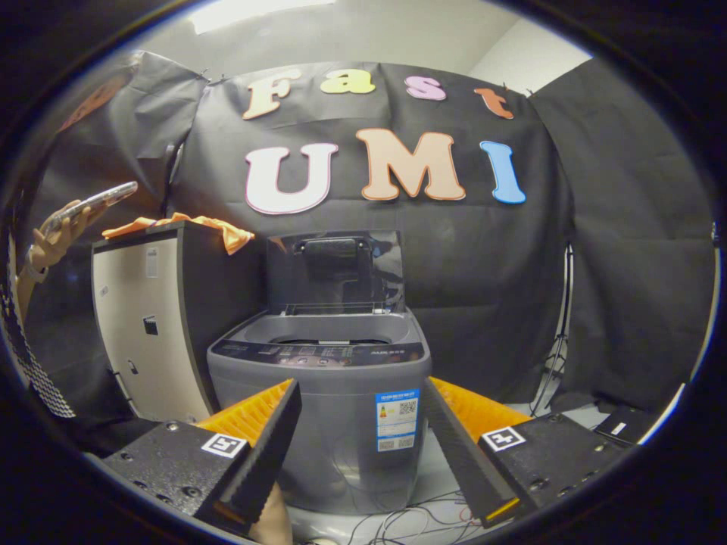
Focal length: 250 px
Given the point at <179, 406> and the point at <407, 205>, return the one closer to the camera. Format: JSON
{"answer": "point at <179, 406>"}
Depth reading at the point at <506, 178>? Report lengths in centimetres. Format: JSON
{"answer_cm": 67.4}
Is the point at <178, 210> more distant from the camera than 30 centimetres? Format: JSON
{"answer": true}
Estimate how far the point at <178, 210> lies from the point at <179, 406> in the physical scene. Report lengths in centimetres. Format: JSON
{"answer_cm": 70.3}
